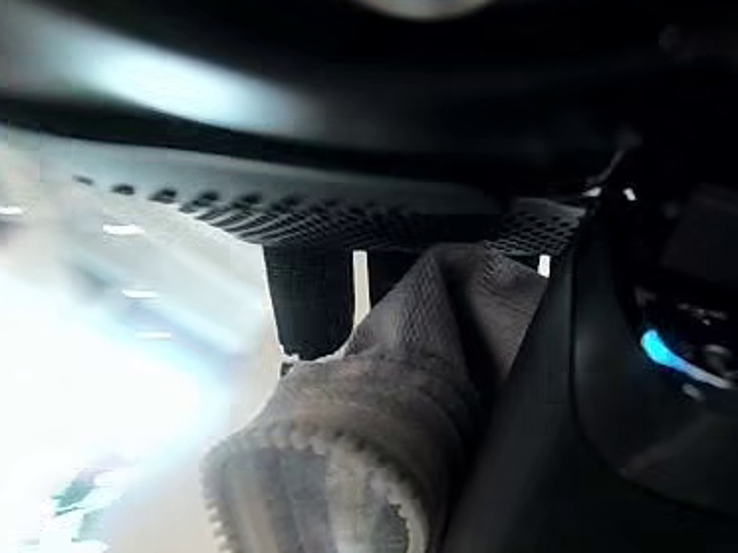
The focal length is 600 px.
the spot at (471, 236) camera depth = 3 inches
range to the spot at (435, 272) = 3 inches
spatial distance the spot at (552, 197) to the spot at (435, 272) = 1 inch
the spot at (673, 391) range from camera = 2 inches
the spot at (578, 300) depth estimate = 2 inches
